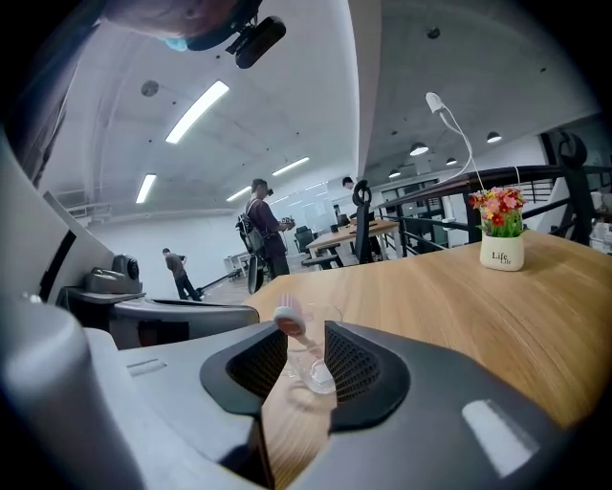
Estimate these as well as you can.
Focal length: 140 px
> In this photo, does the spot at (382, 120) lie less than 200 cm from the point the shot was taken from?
No.
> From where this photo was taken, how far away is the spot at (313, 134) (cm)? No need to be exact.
354 cm.
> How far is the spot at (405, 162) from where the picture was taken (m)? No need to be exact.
4.35 m.
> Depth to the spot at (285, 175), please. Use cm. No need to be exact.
516 cm.
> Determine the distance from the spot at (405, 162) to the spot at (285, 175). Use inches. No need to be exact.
183 in.
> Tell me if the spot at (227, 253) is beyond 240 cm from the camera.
Yes.
